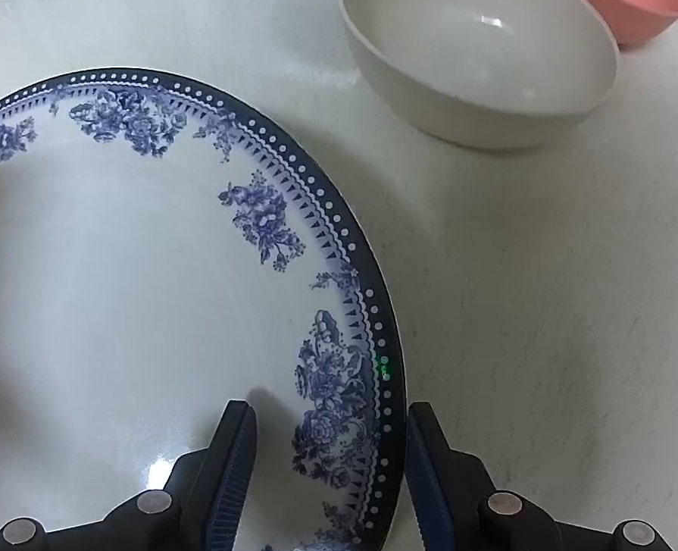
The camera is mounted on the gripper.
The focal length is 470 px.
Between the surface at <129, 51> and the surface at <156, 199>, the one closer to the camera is the surface at <156, 199>.
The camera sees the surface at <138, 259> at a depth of 14 cm.
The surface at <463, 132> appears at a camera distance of 17 cm.
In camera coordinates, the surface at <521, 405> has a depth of 16 cm.
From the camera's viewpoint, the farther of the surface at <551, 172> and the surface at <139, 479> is the surface at <551, 172>.
